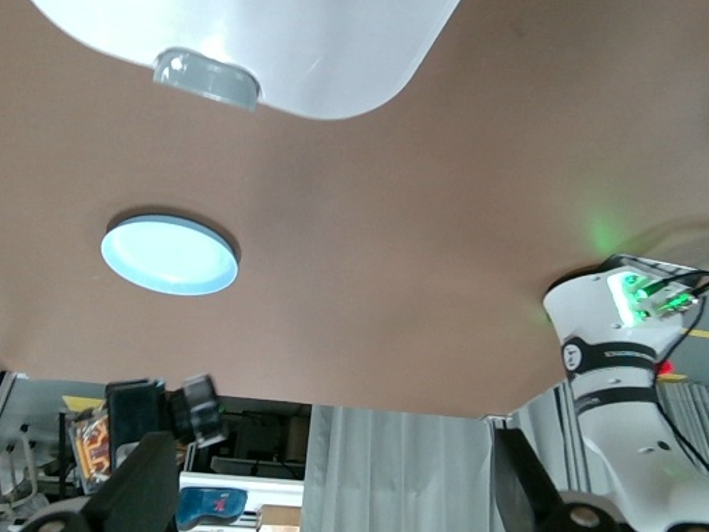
- Am I right that the surface at (488, 341) is closer to the camera than the surface at (266, 73), or not?
- nope
- Pick the nearer of the surface at (531, 337) and the surface at (145, 475). Reply in plain English.
- The surface at (145, 475) is nearer.
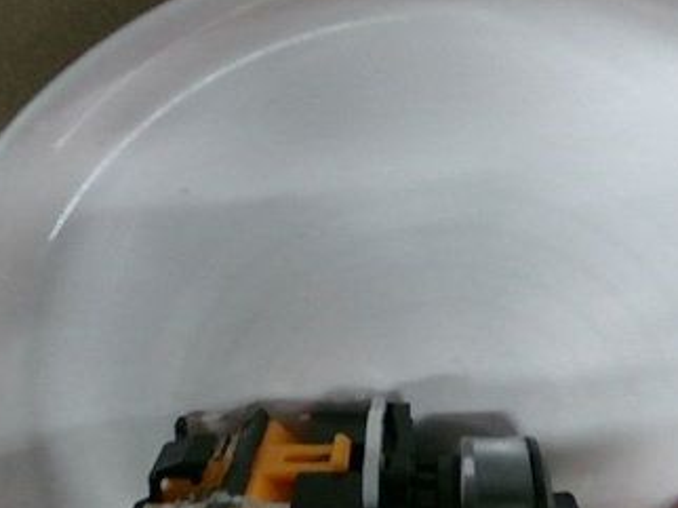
- Am I right that the surface at (405, 372) is closer to the camera than the surface at (7, 165), or not?
- nope
- Pick the nearer of the surface at (66, 378) and the surface at (211, 55). Reply in plain English.
- The surface at (211, 55) is nearer.
